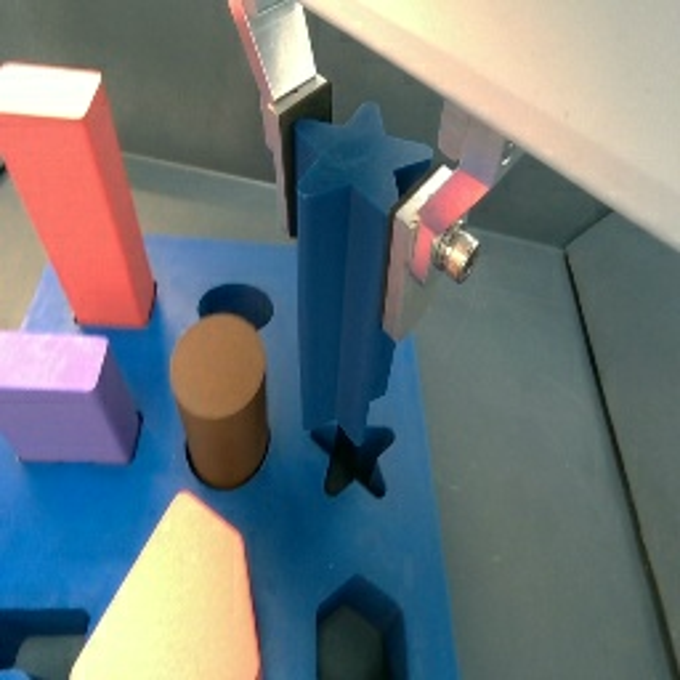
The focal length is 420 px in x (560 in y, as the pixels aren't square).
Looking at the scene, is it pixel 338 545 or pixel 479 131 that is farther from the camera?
pixel 338 545

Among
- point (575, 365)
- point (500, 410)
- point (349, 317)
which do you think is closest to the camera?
point (349, 317)

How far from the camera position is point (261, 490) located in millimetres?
205

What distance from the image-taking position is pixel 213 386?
0.171 meters

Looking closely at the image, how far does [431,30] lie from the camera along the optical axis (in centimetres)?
7.5

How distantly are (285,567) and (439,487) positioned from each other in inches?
4.78

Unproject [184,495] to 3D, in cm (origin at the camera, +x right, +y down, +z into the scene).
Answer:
(-5.4, 4.2, 15.0)

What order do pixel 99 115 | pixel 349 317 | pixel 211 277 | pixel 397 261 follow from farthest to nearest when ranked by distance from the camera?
1. pixel 211 277
2. pixel 99 115
3. pixel 349 317
4. pixel 397 261

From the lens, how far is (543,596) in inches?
9.62

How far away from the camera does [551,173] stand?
35.8 cm

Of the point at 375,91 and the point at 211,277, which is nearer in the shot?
the point at 211,277

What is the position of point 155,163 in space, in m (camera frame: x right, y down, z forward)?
(-0.167, -0.125, 0.388)

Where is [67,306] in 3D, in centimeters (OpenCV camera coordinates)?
(-15.6, -1.5, 24.2)

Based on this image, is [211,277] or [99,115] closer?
[99,115]

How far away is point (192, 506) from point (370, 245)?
9.4cm

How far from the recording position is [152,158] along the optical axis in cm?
39.0

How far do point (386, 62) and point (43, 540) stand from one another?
32.9cm

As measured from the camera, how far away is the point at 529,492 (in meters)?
0.274

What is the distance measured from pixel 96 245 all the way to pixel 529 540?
27.9 cm

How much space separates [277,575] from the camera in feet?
0.615

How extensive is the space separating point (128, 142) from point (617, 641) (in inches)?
18.53

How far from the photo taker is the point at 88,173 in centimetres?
17.8

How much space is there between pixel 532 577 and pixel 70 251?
0.958 feet
